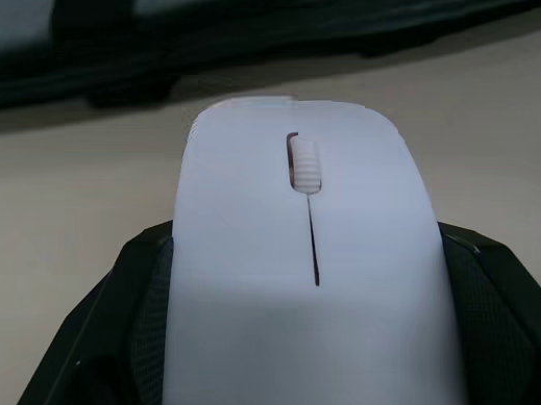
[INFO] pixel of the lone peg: not in view
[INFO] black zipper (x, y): not in view
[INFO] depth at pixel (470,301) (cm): 7.0
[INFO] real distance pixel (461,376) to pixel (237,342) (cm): 3.8
